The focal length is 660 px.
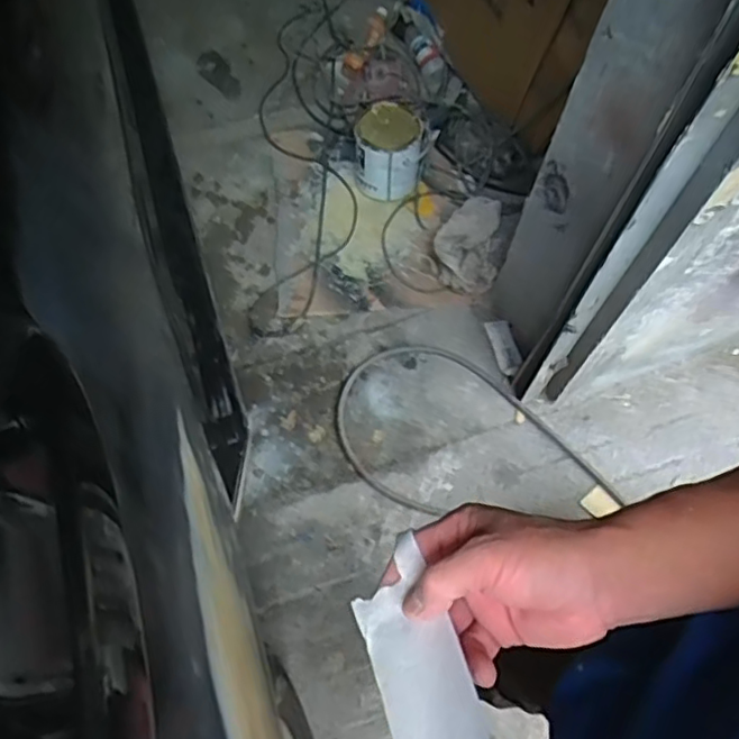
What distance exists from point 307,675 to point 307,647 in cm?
4.3

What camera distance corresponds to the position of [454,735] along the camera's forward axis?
0.32 meters

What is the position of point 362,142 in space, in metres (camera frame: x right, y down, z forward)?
(-0.016, -0.492, 1.404)

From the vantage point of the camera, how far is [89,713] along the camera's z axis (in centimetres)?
22.3

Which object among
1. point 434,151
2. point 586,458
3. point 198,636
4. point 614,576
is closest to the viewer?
point 198,636

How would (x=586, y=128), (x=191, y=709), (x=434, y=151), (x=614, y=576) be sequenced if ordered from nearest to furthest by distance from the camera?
(x=191, y=709)
(x=614, y=576)
(x=586, y=128)
(x=434, y=151)

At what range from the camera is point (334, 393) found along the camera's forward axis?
52.49 inches

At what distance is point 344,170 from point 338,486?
0.74m

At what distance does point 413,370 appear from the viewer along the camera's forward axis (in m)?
1.36

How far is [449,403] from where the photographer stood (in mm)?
1351

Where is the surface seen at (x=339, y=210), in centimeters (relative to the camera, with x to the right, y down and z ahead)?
(-6.8, -36.4, 149.2)

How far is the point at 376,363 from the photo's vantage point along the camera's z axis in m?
1.36

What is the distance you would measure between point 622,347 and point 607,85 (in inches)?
18.83

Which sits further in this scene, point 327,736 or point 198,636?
point 327,736

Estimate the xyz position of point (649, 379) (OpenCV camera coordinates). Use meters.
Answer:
(0.583, 0.018, 1.398)

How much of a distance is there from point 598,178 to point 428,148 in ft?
2.05

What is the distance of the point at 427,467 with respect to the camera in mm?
1299

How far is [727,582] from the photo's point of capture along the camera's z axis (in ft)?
1.17

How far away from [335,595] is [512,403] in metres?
0.51

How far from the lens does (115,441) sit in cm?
31.4

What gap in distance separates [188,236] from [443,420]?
1.990 ft

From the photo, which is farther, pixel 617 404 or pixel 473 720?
pixel 617 404

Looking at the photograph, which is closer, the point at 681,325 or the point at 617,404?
the point at 681,325
